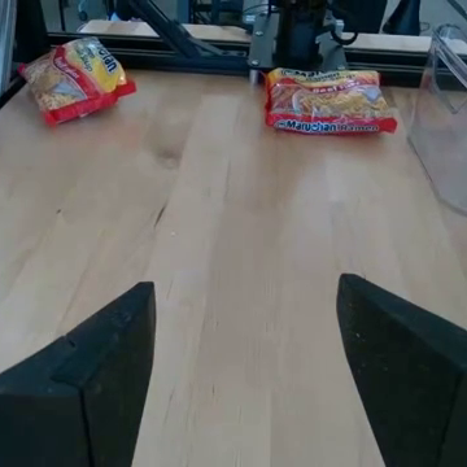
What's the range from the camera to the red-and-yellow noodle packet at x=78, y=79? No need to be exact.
46 centimeters
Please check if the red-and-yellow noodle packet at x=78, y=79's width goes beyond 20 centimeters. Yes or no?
No
